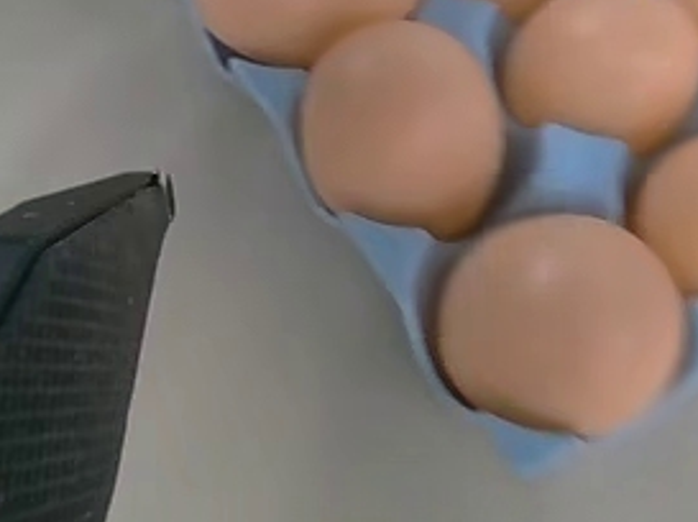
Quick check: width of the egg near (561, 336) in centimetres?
about 4.3 centimetres
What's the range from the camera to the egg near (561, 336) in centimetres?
about 16.8 centimetres
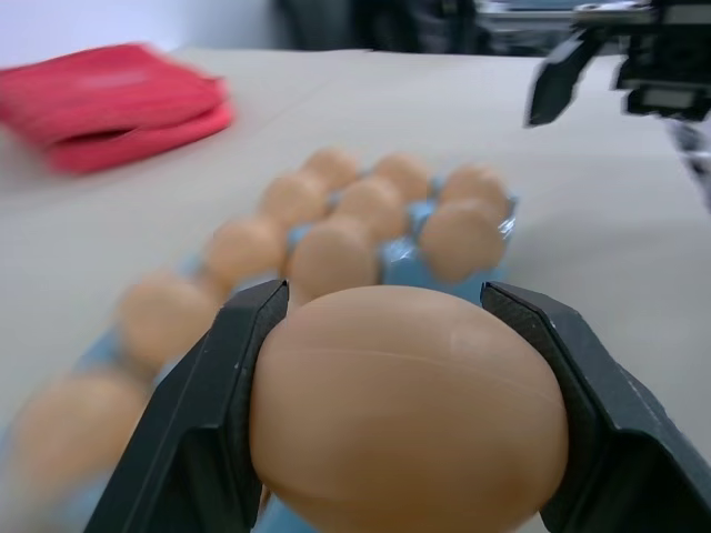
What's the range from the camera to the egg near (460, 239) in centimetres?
about 19.2 centimetres
